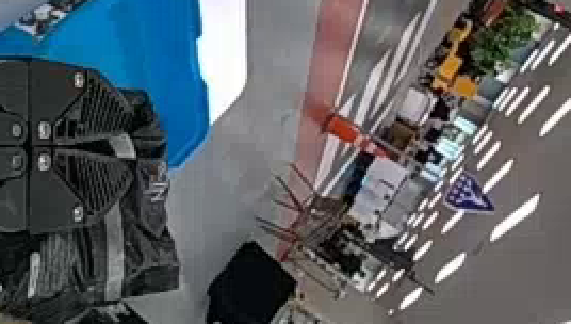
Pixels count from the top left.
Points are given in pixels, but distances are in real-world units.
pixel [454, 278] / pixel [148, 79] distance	595.0 cm
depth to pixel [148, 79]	59.7 cm
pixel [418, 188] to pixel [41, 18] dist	830.1 cm
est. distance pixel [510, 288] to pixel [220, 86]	462.5 cm
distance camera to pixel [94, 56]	50.2 cm
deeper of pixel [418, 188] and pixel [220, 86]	pixel [418, 188]
